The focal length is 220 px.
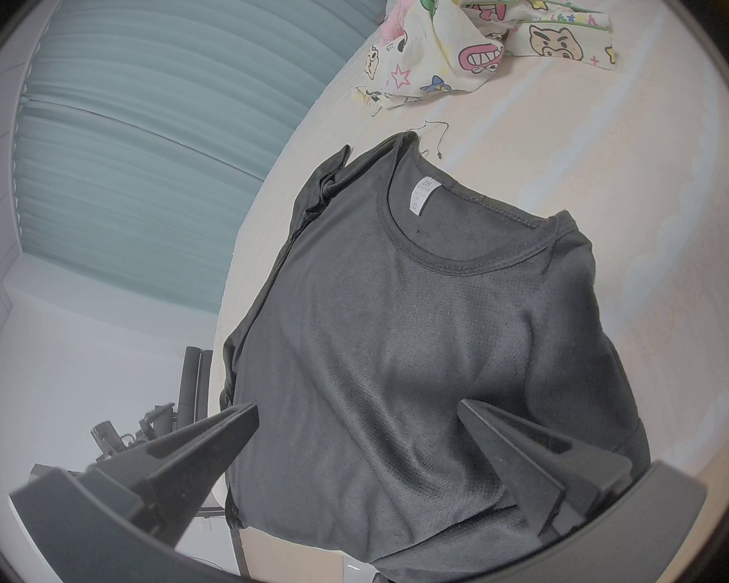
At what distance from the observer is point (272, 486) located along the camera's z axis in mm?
190

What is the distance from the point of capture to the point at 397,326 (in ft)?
0.475

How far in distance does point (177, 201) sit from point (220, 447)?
6.369 feet

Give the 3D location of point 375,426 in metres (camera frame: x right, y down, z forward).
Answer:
(0.008, 0.087, 0.126)

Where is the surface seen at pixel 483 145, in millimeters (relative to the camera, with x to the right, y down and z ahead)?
(92, -111, 136)

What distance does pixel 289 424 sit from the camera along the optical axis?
0.664ft

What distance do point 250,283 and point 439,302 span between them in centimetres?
50.2

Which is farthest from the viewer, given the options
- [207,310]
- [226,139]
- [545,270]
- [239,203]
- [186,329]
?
[207,310]

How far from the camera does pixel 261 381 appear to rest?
289 millimetres

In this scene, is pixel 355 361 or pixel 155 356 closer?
pixel 355 361

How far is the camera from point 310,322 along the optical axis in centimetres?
23.0

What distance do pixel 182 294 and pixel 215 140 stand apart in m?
1.606

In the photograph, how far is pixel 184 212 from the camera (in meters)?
1.314

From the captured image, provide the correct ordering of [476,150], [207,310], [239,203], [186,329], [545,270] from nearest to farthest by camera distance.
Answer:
[545,270]
[476,150]
[239,203]
[186,329]
[207,310]

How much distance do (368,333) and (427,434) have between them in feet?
0.267

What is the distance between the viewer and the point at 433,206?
0.152 metres

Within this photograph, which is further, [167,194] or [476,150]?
[167,194]

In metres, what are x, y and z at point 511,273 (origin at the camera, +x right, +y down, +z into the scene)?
(0.076, -0.010, 0.101)

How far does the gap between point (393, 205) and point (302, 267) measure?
15.6 centimetres

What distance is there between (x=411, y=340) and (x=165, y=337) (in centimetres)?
250.2

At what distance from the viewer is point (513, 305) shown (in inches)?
3.77

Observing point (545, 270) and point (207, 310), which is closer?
point (545, 270)

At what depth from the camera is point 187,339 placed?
1777 mm
